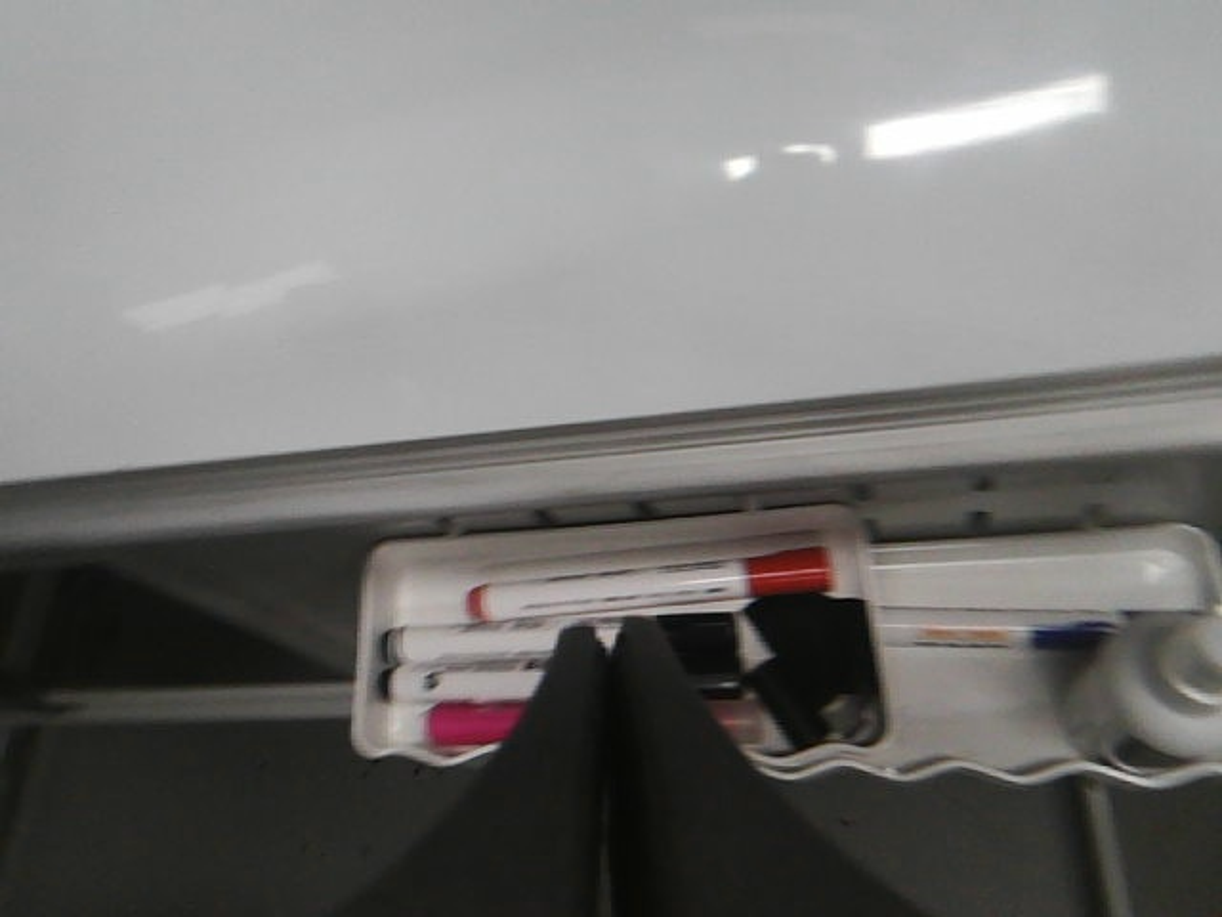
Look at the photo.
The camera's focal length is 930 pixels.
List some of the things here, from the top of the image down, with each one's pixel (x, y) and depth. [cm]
pink marker: [804, 570]; 34.8 cm
white plastic tray: [407, 583]; 38.8 cm
blue pen: [990, 629]; 35.4 cm
white cylindrical container: [1154, 690]; 25.6 cm
red marker: [447, 725]; 35.7 cm

